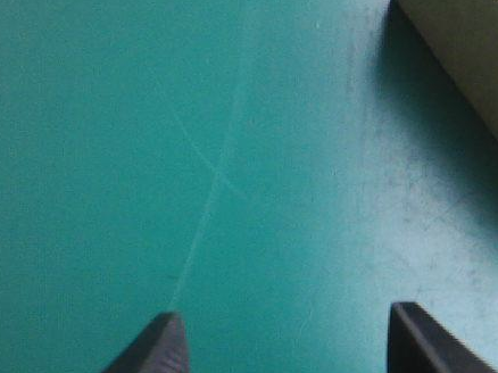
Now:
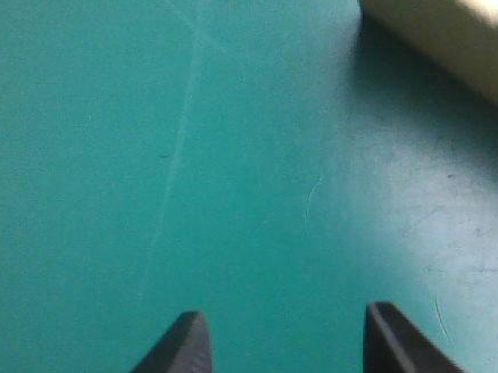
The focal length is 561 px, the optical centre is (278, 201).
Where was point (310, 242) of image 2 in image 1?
out of view
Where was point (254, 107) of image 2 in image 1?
[257, 242]
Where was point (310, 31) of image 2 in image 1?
[313, 183]
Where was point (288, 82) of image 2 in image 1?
[289, 224]
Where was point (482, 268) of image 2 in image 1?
out of view
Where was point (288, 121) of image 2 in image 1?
[286, 258]
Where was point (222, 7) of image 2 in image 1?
[239, 154]
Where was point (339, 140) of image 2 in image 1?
[330, 280]
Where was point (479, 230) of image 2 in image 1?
out of view
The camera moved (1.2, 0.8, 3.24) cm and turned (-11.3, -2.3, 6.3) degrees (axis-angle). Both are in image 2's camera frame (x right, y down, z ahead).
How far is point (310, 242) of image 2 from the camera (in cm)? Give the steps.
Match in image 1: out of view, so can't triangulate
Estimated depth: about 26.1 cm
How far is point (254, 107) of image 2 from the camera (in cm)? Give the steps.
Match in image 1: (257, 242)
Lens distortion: small
With the camera's turn undone = (257, 242) rotated by (11.3, 2.3, -6.3) degrees = (278, 132)
Disparity in y = 132 - 107 = 25 px
Pixels from centre = 132 - 201 = -69 px
Depth = (focal length * move down - pixels from centre * move ahead) / disparity = (561 * 0.8 - (-69) * 3.24) / 25 = (448.8 - (-223.56)) / 25 = 672.36 / 25 = 26.9 cm
